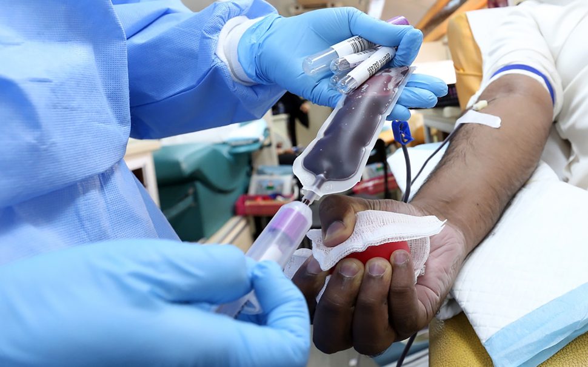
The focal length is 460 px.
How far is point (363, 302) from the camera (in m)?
0.322
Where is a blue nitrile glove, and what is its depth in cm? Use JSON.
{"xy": [314, 36], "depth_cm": 43.0}
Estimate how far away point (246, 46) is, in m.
0.446
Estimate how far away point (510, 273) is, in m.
0.369
